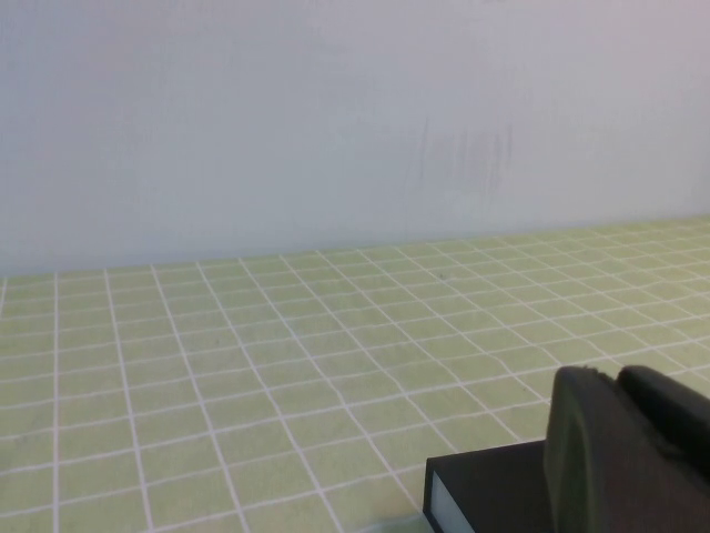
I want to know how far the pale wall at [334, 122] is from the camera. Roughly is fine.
76 cm
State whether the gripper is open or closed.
The gripper looks closed, with its dark fingers close together at the lower right.
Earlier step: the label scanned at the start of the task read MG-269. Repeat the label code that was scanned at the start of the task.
The scanned label code was MG-269.
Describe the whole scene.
A pale green surface marked with a grid of whitish lines stretches back to a plain, pale bluish-grey wall. Dark gripper parts and a black, block-like shape with a light grey side are at the lower right, and the rest of the surface looks mostly empty.
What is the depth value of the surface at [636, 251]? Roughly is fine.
85 cm
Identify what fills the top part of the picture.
It is a plain, pale bluish-grey surface that looks like a wall.
